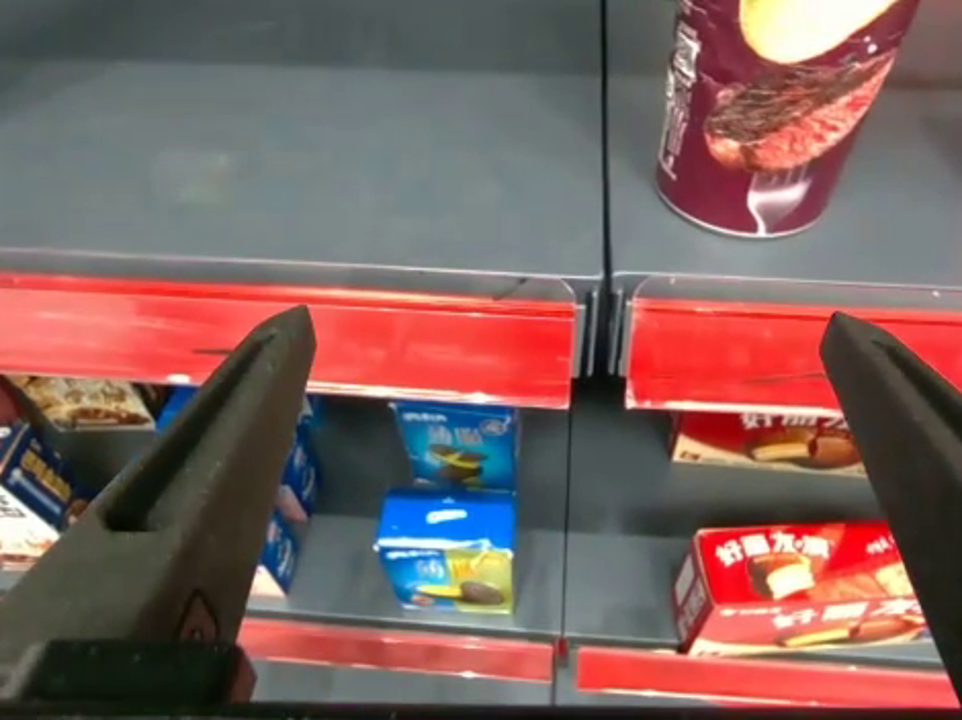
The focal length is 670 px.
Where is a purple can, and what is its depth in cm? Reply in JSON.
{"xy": [784, 46], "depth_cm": 19.1}
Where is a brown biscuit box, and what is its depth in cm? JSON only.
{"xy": [739, 440], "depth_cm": 54.8}
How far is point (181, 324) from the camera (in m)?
0.243
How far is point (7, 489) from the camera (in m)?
0.482
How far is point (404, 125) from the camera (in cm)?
29.0
